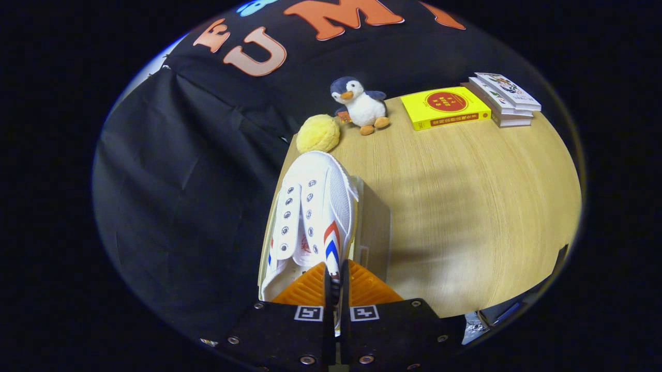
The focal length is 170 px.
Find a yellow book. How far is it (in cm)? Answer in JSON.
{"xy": [445, 107], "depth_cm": 35.5}
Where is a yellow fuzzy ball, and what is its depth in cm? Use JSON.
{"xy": [318, 133], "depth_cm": 50.0}
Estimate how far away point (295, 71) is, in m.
0.543
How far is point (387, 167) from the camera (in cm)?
42.6
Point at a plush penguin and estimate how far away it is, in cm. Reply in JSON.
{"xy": [362, 106], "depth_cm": 44.2}
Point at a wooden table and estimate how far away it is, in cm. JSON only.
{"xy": [465, 206], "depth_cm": 27.5}
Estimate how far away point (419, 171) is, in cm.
37.0
